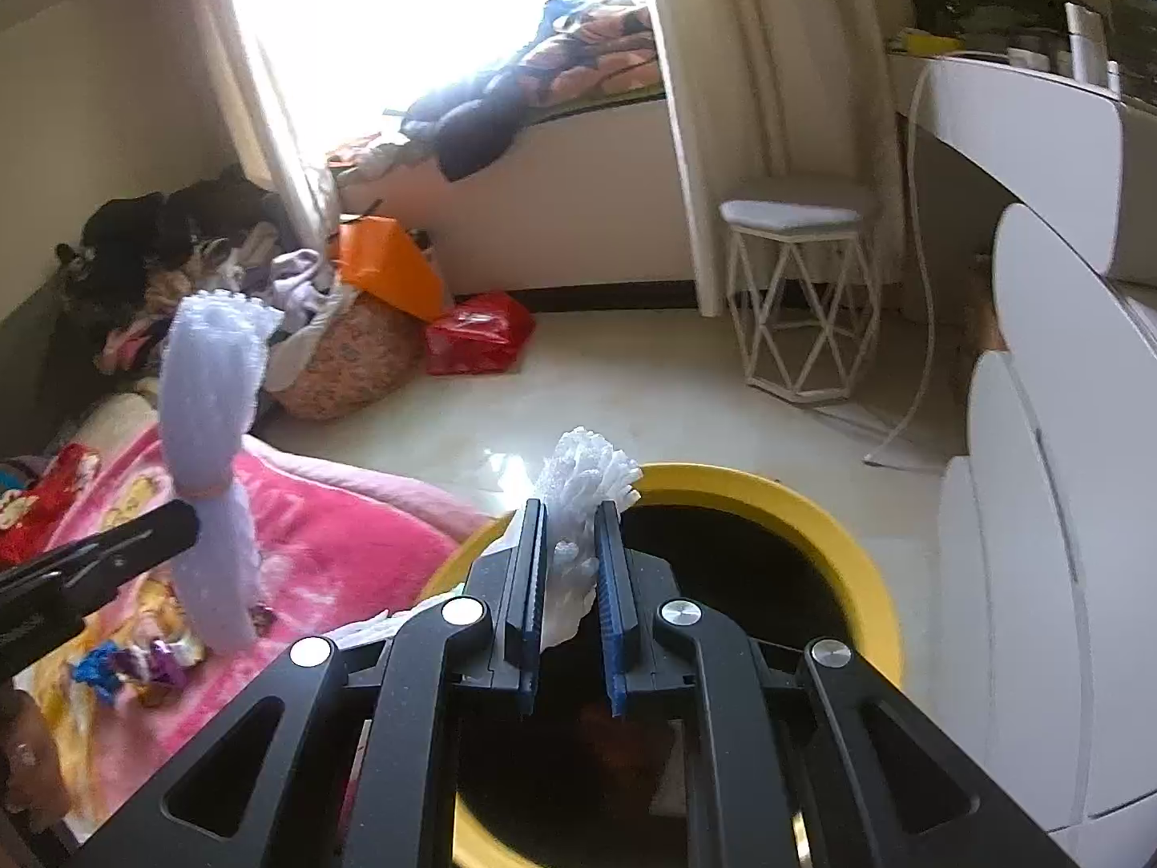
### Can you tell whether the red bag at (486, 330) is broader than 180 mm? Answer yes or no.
yes

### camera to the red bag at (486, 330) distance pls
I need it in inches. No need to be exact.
roughly 60 in

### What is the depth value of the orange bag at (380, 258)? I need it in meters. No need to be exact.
roughly 1.44 m

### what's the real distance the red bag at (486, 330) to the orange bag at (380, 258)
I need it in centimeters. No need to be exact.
roughly 42 cm

